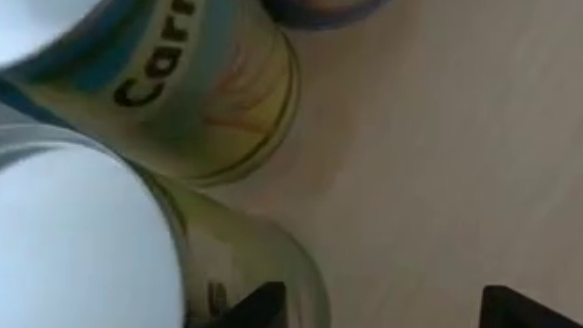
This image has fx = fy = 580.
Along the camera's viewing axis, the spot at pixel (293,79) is 19 cm out.
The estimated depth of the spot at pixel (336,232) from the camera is 18 cm.
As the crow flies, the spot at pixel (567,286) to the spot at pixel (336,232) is 7 cm.
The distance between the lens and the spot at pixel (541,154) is 17 cm.
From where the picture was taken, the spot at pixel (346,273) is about 18 cm away.
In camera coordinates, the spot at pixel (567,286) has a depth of 16 cm.
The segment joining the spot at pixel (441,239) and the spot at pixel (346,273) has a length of 3 cm.
